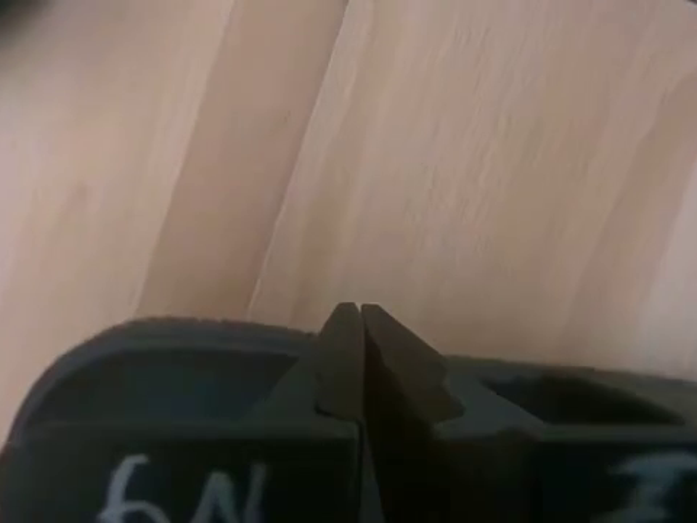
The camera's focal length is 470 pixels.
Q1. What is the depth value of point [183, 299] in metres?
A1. 0.17

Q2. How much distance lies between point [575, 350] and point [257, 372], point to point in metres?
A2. 0.10

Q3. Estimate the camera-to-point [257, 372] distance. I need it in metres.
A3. 0.12

